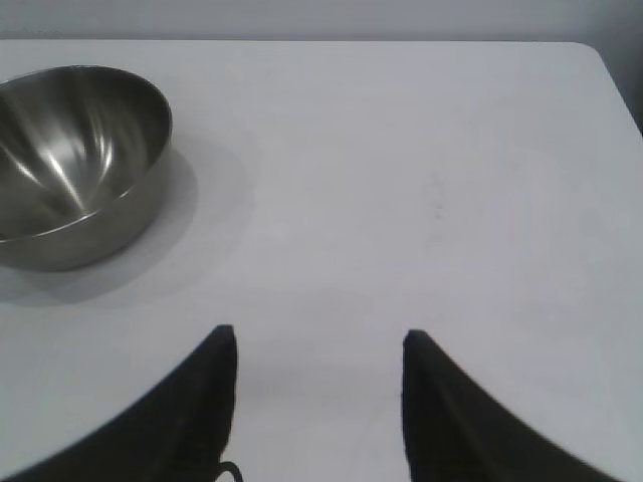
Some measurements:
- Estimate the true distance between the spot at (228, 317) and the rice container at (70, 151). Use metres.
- 0.253 metres
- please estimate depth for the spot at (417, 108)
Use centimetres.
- 56.4 centimetres
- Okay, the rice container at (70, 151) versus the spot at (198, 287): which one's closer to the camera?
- the spot at (198, 287)
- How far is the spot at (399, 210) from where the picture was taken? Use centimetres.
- 46.4 centimetres
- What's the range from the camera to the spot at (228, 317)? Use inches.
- 15.7 inches
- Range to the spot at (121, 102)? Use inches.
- 19.7 inches
